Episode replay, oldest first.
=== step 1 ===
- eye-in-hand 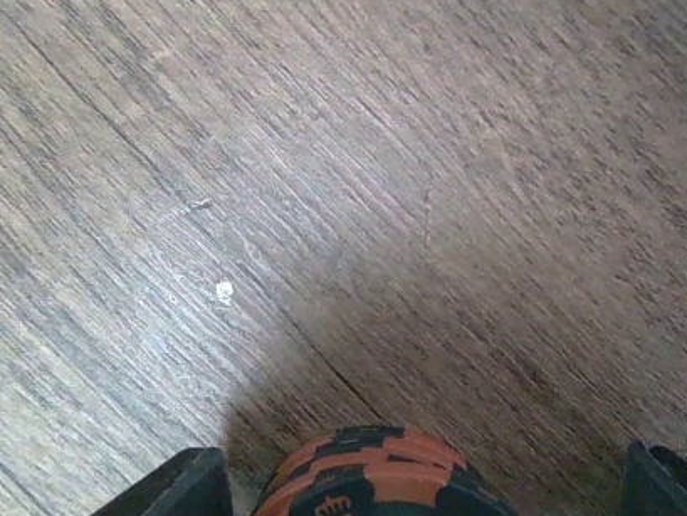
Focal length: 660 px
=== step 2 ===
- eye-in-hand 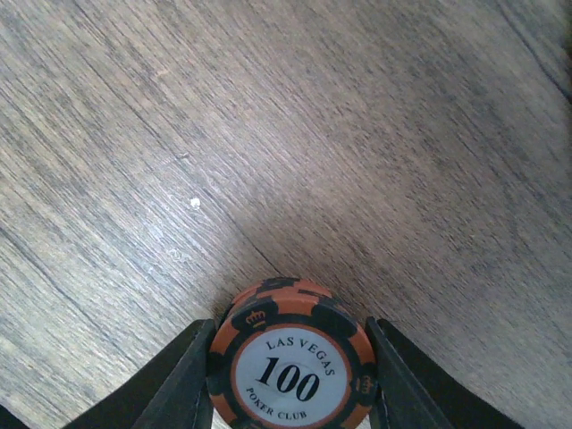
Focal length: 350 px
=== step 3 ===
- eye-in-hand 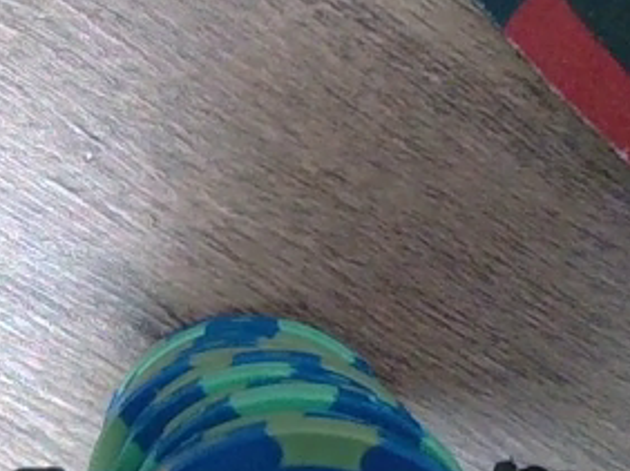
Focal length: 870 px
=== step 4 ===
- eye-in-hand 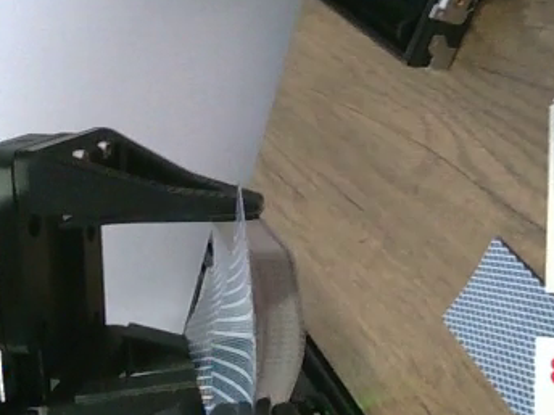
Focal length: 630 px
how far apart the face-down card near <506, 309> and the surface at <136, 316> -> About 51.1 centimeters
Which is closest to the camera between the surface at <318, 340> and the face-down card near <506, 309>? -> The face-down card near <506, 309>
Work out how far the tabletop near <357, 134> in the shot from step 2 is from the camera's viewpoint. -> About 9.1 centimeters
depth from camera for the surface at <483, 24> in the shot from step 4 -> About 37.2 centimeters
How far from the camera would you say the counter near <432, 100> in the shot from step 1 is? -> About 9.1 centimeters
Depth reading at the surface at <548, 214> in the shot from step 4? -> About 29.9 centimeters
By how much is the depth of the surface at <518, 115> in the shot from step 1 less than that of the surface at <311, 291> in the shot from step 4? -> 43.1 centimeters
